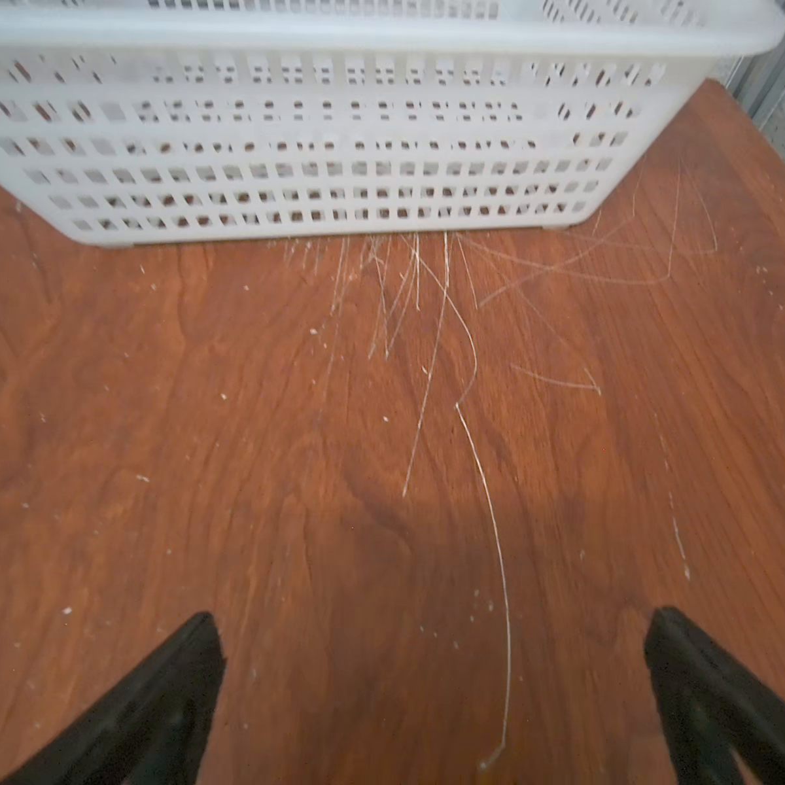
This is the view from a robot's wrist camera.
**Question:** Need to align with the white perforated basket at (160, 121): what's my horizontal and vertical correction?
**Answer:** Left: 9.5 cm / up: 9.5 cm

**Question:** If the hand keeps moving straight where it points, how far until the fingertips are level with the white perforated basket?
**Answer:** 11.8 cm

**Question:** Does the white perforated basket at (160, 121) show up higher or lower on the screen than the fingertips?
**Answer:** Higher

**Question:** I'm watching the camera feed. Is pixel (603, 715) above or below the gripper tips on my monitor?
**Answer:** Below

